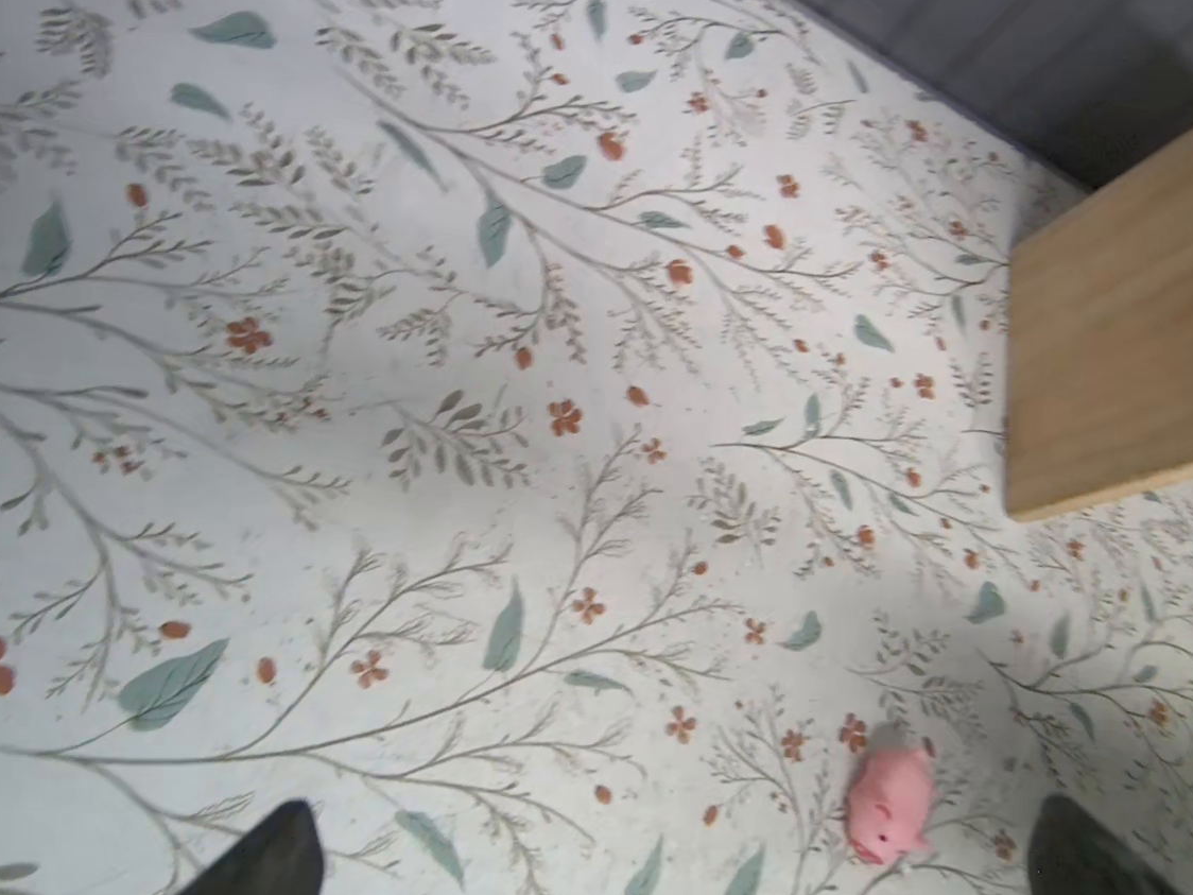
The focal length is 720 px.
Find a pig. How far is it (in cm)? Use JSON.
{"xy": [892, 801], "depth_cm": 31.5}
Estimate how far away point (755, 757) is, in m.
0.318
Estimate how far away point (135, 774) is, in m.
0.222
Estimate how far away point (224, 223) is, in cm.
28.3
